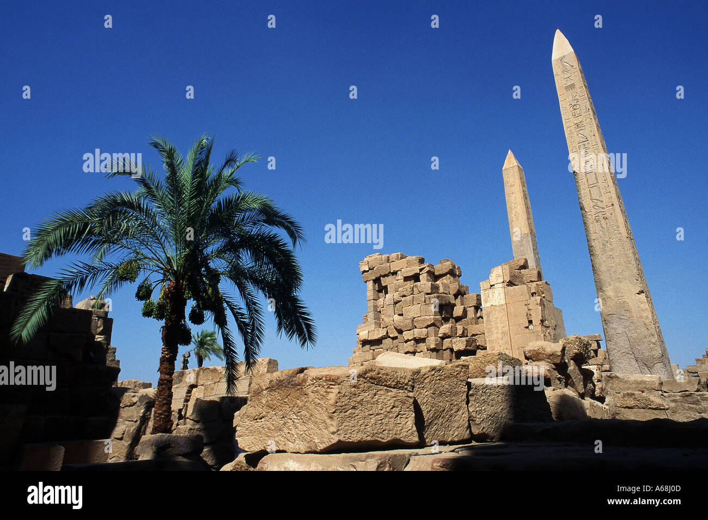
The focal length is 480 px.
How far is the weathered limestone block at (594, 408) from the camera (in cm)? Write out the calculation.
Opposite edges: (581, 401), (609, 410)
True span ≈ 37.4 cm
Apparent span = sqrt((609 - 581)^2 + (410 - 401)^2) = 29 px
Distance from the camera = focal length * true span / apparent span = 480 * 37.4 / 29 = 619.0 cm
